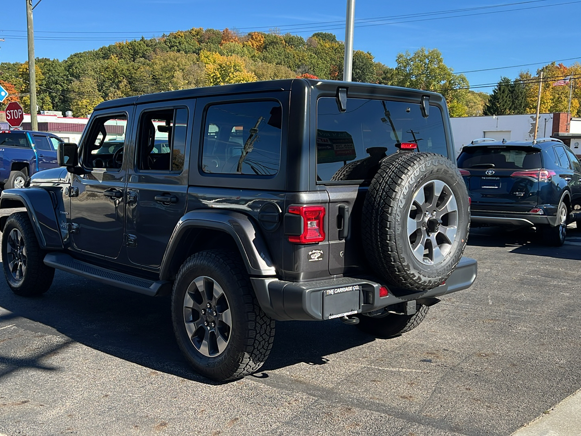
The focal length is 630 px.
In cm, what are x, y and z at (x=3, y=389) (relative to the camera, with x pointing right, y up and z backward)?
(-184, -110, -396)

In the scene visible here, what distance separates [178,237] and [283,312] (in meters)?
1.01

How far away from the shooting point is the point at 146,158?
4.99 m

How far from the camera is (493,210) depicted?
998 cm

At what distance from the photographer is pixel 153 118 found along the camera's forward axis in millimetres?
4994

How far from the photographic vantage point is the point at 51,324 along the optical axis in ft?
17.8

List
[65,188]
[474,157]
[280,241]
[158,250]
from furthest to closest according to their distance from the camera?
1. [474,157]
2. [65,188]
3. [158,250]
4. [280,241]

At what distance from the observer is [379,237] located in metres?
3.87

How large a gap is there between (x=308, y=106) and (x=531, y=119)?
5982cm

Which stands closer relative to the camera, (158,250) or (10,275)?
(158,250)

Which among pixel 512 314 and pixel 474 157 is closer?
pixel 512 314

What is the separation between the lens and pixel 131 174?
5028 millimetres

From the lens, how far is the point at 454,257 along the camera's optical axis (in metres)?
4.29

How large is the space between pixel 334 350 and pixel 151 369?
144 centimetres

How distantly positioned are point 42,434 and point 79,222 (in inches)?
102

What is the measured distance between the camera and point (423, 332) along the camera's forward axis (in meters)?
5.45

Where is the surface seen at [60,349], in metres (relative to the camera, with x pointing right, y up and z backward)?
(-1.77, -1.01, -4.77)

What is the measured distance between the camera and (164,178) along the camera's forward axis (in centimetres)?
469

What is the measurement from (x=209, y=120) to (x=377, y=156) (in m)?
1.21

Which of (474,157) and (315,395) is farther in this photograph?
(474,157)

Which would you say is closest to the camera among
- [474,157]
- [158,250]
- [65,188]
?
[158,250]

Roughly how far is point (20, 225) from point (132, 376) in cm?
269

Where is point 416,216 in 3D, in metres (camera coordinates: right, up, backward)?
(0.80, 0.01, -4.06)
